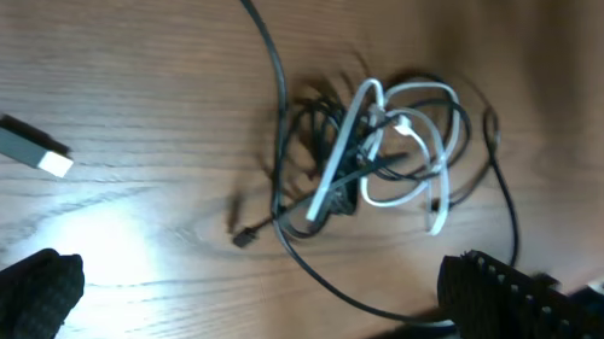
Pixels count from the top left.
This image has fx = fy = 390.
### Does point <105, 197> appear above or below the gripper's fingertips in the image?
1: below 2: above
2

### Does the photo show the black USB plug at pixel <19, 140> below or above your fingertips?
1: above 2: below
1

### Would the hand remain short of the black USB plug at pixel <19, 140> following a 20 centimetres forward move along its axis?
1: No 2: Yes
1

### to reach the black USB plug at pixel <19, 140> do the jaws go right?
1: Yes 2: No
2

